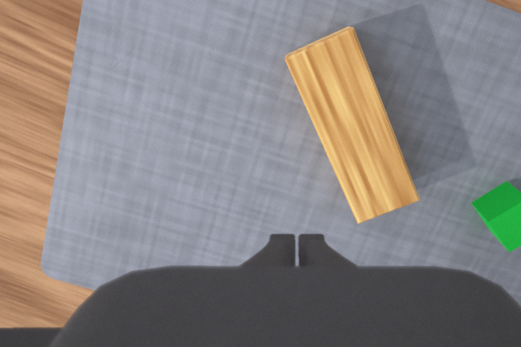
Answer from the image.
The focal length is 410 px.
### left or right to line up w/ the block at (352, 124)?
right

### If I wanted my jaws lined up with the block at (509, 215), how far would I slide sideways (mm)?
right by 126

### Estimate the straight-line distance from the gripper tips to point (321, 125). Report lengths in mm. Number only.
104

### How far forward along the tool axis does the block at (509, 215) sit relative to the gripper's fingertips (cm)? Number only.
10.3

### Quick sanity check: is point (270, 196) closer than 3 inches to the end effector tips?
no

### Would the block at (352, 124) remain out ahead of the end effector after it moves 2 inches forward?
yes

